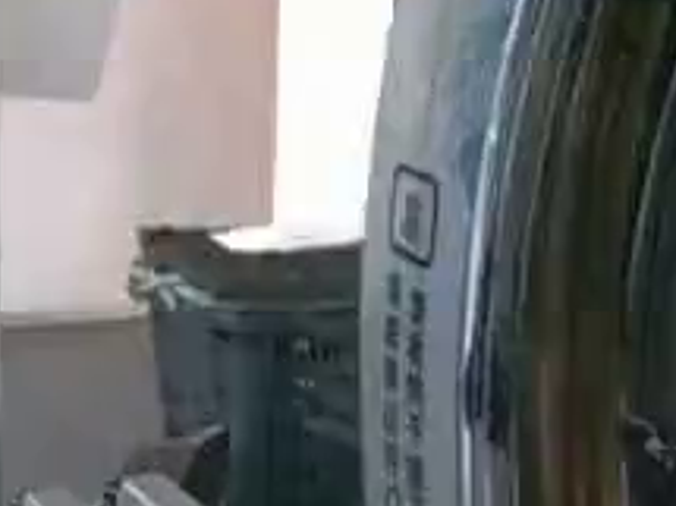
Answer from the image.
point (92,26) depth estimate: 61.1 in
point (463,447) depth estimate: 8.8 in
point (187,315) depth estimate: 63.2 in
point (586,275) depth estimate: 8.7 in
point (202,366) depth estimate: 63.4 in
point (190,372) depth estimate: 64.5 in
